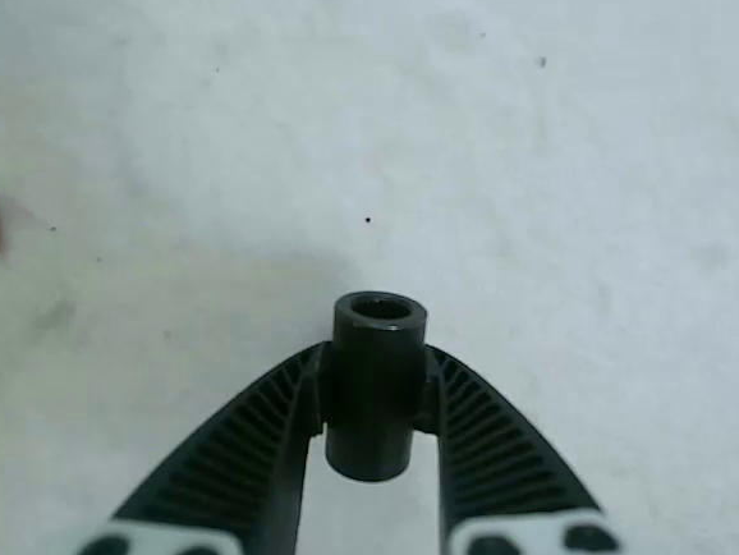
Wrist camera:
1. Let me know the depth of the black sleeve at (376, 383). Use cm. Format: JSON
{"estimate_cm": 11.8}
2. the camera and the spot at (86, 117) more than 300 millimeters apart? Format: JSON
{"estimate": false}
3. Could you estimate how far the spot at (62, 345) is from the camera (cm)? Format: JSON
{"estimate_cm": 14.5}
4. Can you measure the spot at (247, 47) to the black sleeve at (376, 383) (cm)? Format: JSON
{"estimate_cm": 7.7}
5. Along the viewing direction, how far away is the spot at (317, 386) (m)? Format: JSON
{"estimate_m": 0.118}
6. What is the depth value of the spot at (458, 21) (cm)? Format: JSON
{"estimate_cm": 12.3}
